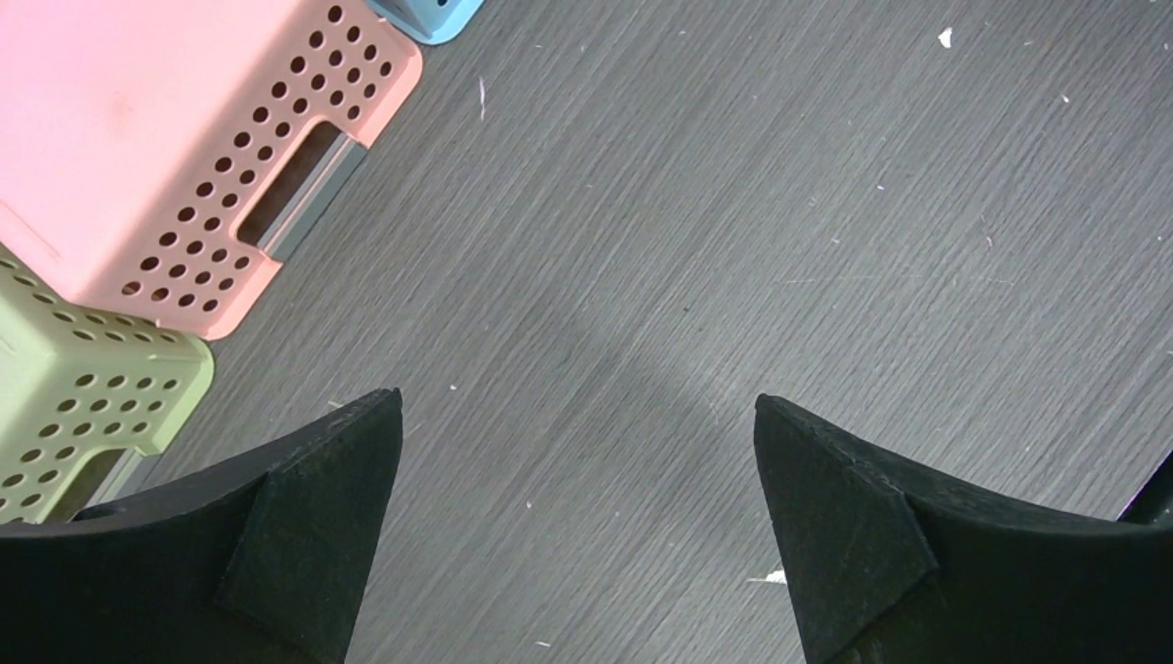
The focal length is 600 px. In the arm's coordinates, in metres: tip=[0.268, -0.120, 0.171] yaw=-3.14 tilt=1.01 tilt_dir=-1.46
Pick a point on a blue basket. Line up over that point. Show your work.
Blue basket: at (441, 26)
Spot straight below the gripper: (631, 411)
Error right in the picture: about -0.103 m
Error up in the picture: about 0.211 m
Picture right, in the arm's axes = (cos(yaw), sin(yaw)) = (cos(-3.14), sin(-3.14)) = (-1.000, -0.002)
Picture up, in the arm's axes = (-sin(yaw), cos(yaw)) = (0.002, -1.000)
Move = error right * picture right + error up * picture up = -0.103 * (-1.000, -0.002) + 0.211 * (0.002, -1.000) = (0.103, -0.211) m
Target = tip + move = (0.268, -0.120) + (0.103, -0.211) = (0.371, -0.331) m
Distance to move = sqrt(0.103^2 + (-0.211)^2) = 0.235 m
Lined up before moving (within 0.02 m)? 0.235 >= 0.02, so no
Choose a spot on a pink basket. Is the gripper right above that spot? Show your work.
Pink basket: at (173, 104)
Spot straight below the gripper: (631, 411)
Error right in the picture: about -0.194 m
Error up in the picture: about 0.133 m
Picture right, in the arm's axes = (cos(yaw), sin(yaw)) = (cos(-3.14), sin(-3.14)) = (-1.000, -0.002)
Picture up, in the arm's axes = (-sin(yaw), cos(yaw)) = (0.002, -1.000)
Move = error right * picture right + error up * picture up = -0.194 * (-1.000, -0.002) + 0.133 * (0.002, -1.000) = (0.194, -0.133) m
Target = tip + move = (0.268, -0.120) + (0.194, -0.133) = (0.462, -0.253) m
Distance to move = sqrt(0.194^2 + (-0.133)^2) = 0.235 m
Lined up (within 0.02 m)? 0.235 >= 0.02, so no
